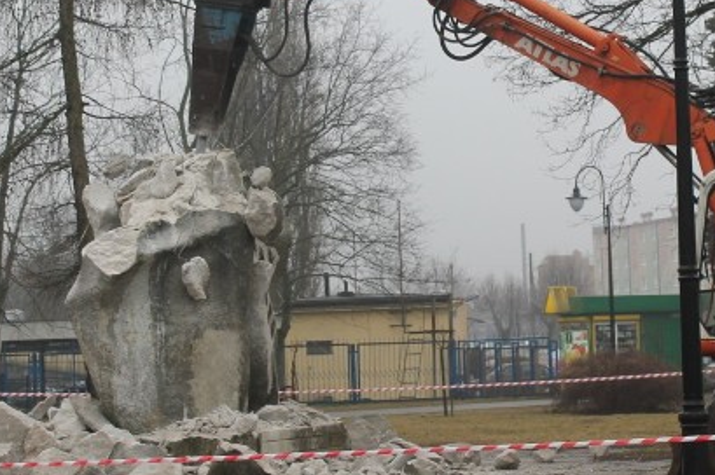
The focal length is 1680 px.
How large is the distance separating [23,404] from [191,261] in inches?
932

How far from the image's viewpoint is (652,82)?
16.6m

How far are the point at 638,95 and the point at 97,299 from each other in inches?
233

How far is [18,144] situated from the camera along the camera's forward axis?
73.1ft

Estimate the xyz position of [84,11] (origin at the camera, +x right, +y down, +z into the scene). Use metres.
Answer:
(-3.66, -3.04, 22.45)

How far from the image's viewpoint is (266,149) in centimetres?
4088

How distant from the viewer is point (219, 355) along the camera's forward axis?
17.6m

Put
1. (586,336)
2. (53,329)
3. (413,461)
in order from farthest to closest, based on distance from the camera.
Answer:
(53,329) → (586,336) → (413,461)

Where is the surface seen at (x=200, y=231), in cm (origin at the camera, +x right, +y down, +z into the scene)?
(-163, -7, 1747)

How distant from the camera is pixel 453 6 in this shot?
17.7 meters

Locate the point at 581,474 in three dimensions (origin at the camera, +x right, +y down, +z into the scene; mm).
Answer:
(2357, 2490, 17750)

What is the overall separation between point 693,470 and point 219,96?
765cm

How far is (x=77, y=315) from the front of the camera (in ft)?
57.7

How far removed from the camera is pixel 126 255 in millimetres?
17298

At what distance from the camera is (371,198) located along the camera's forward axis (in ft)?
134

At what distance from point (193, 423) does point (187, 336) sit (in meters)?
0.91

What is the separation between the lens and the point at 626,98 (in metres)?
16.8

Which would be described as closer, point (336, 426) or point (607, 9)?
point (336, 426)

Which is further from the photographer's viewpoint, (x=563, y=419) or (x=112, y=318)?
(x=563, y=419)

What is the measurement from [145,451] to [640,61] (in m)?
6.29

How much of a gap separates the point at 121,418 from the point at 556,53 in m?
5.85

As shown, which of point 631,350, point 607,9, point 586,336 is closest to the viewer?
point 607,9
